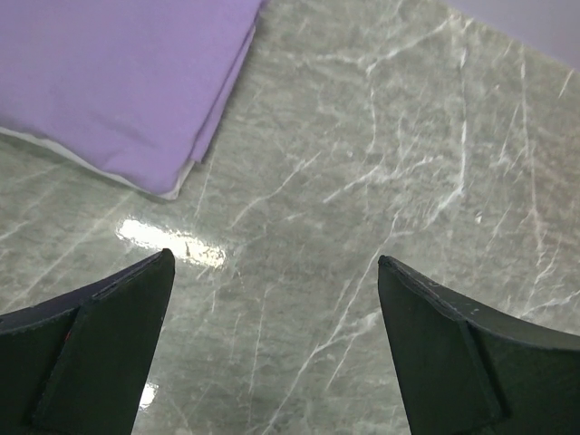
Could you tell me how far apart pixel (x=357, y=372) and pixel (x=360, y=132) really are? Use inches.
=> 10.1
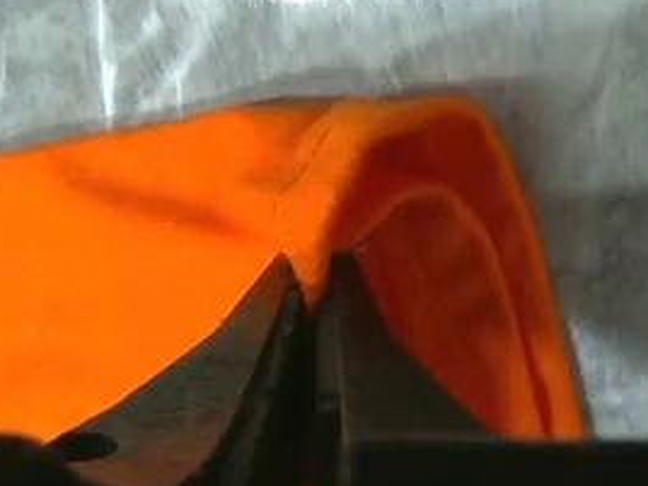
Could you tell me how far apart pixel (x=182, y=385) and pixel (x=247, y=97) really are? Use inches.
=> 3.3
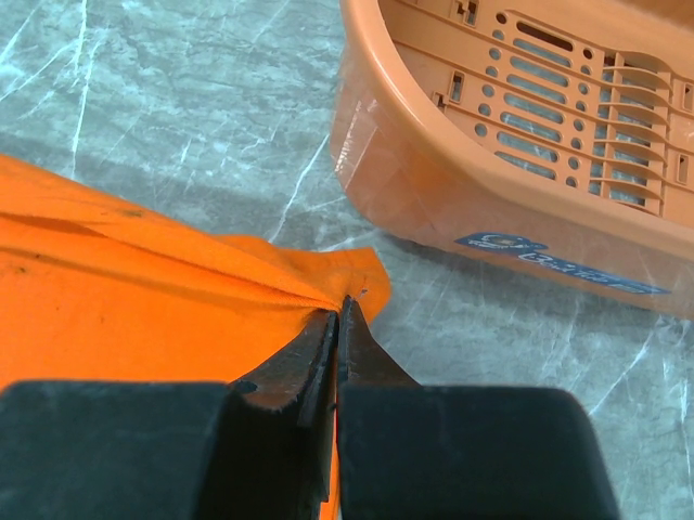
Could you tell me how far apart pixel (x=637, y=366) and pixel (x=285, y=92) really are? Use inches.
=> 13.0
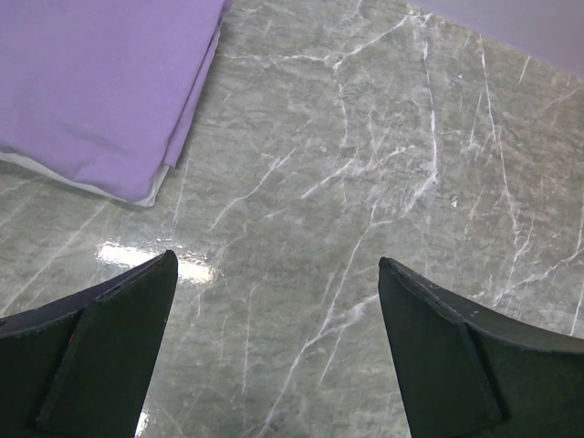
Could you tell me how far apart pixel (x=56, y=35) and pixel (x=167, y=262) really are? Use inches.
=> 10.9
